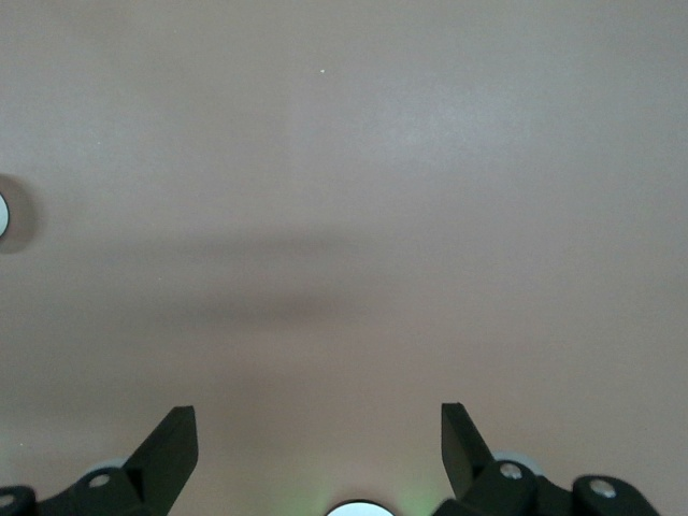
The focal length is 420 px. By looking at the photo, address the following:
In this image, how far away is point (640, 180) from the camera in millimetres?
574

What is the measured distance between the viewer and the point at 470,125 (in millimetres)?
573

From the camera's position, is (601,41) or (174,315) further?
(174,315)

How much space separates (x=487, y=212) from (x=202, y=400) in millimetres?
538

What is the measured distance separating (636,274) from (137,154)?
0.754m

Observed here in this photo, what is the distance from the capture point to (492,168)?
0.583 meters

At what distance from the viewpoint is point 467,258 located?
61.3cm

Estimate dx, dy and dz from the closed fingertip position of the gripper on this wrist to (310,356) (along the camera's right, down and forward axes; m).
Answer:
(-0.047, 0.093, 0.493)

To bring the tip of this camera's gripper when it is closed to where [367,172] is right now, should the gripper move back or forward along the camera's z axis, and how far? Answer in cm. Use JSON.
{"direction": "forward", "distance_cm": 43.1}

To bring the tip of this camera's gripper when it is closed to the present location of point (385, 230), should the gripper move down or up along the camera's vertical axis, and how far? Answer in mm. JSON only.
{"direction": "up", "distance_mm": 102}

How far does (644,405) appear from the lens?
643 millimetres

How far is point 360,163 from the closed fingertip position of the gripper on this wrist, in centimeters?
47.3

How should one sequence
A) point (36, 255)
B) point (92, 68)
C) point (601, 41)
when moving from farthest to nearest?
point (36, 255) > point (92, 68) > point (601, 41)

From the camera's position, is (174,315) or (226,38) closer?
(226,38)

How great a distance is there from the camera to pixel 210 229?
0.625 meters

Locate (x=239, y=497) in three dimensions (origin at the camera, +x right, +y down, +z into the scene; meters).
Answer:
(-0.187, 0.413, 0.718)

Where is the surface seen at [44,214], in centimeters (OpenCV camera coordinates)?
(-46.5, -7.0, 63.4)

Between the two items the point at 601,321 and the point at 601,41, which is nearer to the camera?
the point at 601,41

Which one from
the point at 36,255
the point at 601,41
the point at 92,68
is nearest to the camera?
the point at 601,41

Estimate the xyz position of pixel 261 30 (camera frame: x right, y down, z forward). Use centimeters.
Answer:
(-11.6, -31.2, 56.3)

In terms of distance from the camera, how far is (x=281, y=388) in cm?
67.0

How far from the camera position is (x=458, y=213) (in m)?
0.599

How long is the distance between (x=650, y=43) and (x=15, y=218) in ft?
3.088

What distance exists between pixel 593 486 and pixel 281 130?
56.8cm

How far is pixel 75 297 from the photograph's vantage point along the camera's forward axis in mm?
659

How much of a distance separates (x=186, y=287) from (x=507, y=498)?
2.039ft

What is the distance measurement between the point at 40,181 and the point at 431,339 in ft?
2.107
